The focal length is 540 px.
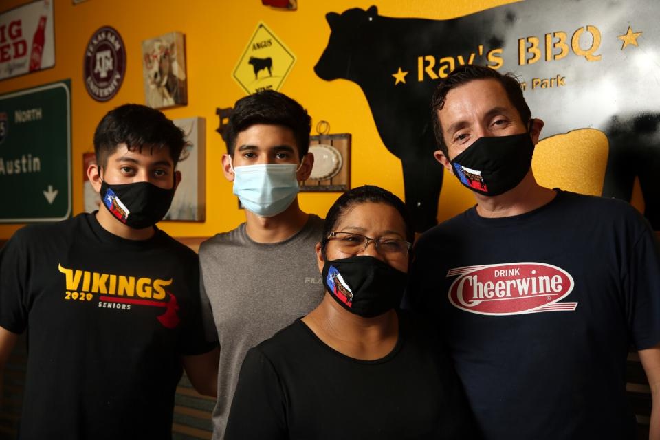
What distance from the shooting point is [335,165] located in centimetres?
211

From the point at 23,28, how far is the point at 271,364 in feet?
9.98

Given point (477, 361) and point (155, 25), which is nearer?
point (477, 361)

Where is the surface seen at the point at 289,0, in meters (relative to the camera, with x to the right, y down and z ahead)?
(-0.16, -0.90, 2.23)

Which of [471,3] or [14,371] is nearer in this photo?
[471,3]

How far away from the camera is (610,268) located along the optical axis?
1273 mm

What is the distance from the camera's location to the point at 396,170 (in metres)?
2.01

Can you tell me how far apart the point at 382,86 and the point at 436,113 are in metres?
0.61

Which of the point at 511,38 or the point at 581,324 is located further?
the point at 511,38

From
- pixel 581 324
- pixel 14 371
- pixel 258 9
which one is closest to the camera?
pixel 581 324

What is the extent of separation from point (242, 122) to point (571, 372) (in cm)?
111

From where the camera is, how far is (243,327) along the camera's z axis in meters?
1.57

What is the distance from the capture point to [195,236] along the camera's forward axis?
2.55 meters

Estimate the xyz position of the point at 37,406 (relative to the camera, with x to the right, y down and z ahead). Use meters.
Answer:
(-0.86, 0.55, 1.60)

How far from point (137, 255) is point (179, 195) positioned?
894 millimetres

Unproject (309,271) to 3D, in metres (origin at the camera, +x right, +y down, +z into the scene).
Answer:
(-0.06, 0.15, 1.60)

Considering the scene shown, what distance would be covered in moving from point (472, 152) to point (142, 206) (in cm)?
95

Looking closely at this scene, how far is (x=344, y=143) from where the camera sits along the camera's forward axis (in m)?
2.11

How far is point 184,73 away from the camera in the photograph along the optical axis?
2.58 m

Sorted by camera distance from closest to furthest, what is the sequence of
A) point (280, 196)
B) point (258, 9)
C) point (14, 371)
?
point (280, 196)
point (258, 9)
point (14, 371)

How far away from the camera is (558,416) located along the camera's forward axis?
1238mm

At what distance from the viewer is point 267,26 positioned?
233cm

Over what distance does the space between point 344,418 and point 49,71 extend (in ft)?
9.43
